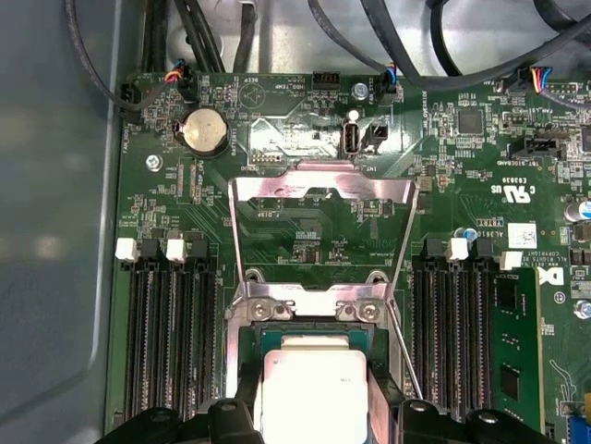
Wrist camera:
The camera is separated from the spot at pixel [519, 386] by 13.8 centimeters.
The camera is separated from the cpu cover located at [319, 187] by 16.8 centimeters.
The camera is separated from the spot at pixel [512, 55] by 18.7 centimeters.
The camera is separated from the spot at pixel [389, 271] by 16.4 centimeters.
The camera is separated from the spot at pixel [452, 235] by 16.5 centimeters.
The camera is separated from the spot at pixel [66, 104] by 13.2 centimeters.
